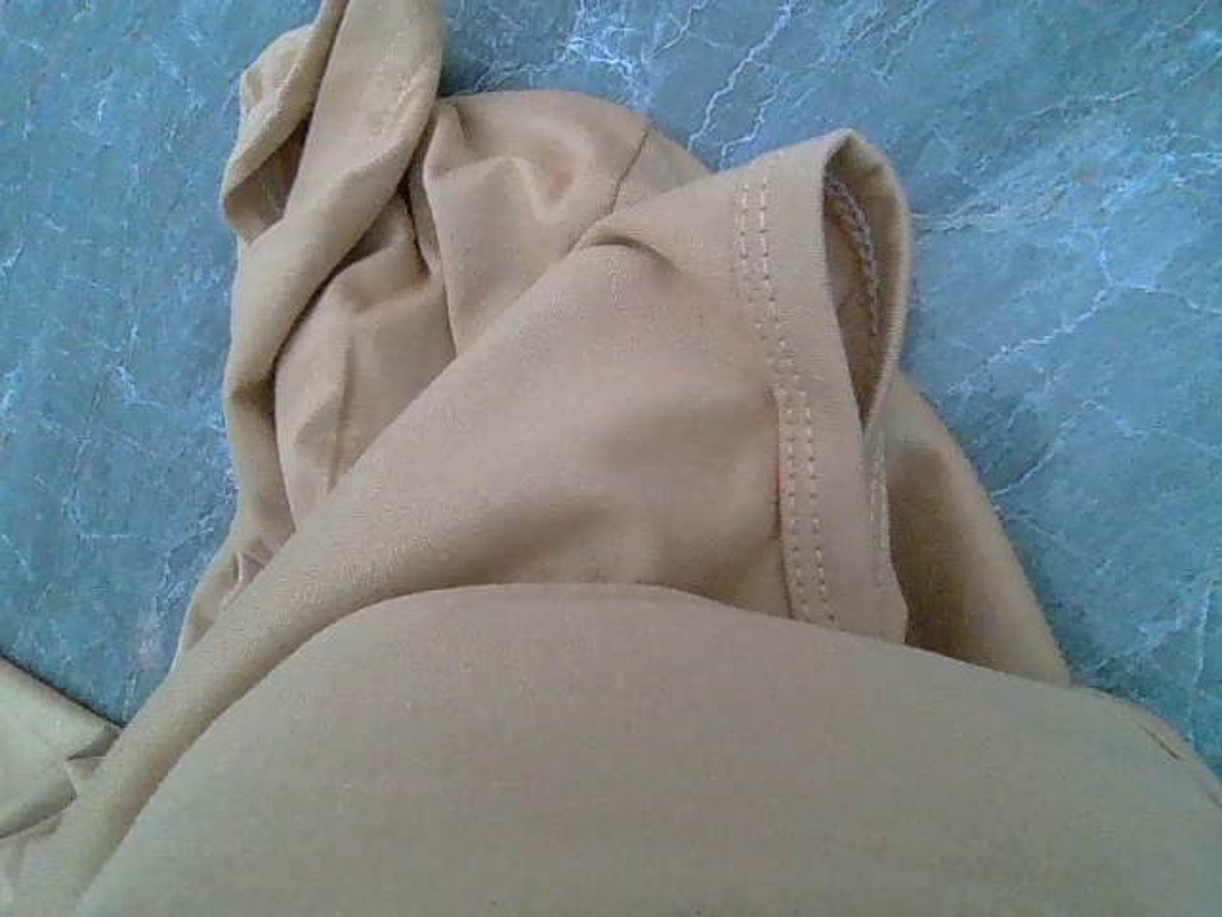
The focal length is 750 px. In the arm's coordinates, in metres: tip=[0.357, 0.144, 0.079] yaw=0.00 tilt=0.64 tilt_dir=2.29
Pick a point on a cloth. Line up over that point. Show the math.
Cloth: pixel (608, 514)
Going straight down, the gripper lands at: (756, 631)
Error right in the image ≈ -0.006 m
Error up in the image ≈ 0.026 m
Image right, in the arm's axes = (cos(yaw), sin(yaw)) = (cos(0.00), sin(0.00)) = (1.000, 0.000)
Image up, in the arm's axes = (-sin(yaw), cos(yaw)) = (0.000, 1.000)
Move = error right × image right + error up × image up = -0.006 × (1.000, 0.000) + 0.026 × (0.000, 1.000) = (-0.006, 0.026) m
Target = tip + move = (0.357, 0.144) + (-0.006, 0.026) = (0.351, 0.170) m
Distance to move = √((-0.006)² + 0.026²) = 0.027 m
Lined up to begin with (within 0.02 m)? 0.027 ≥ 0.02, so no
